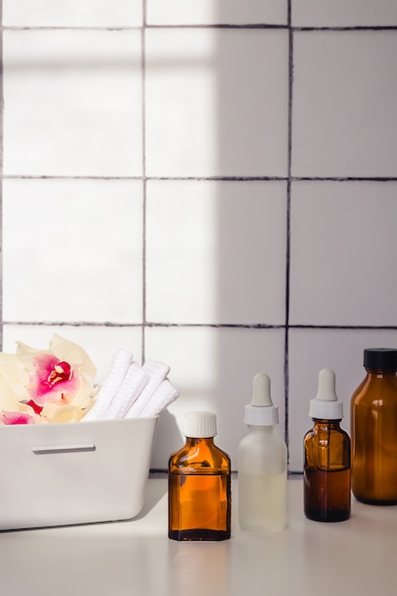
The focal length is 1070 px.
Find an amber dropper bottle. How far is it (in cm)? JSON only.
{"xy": [327, 456], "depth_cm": 71.7}
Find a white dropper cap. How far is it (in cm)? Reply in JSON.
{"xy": [261, 404], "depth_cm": 69.3}
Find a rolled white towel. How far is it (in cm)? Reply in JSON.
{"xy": [109, 385], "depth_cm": 74.5}
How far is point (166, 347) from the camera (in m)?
0.83
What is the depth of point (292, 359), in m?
0.83
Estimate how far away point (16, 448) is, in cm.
68.4
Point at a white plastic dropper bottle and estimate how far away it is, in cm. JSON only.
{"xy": [261, 466], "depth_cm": 69.4}
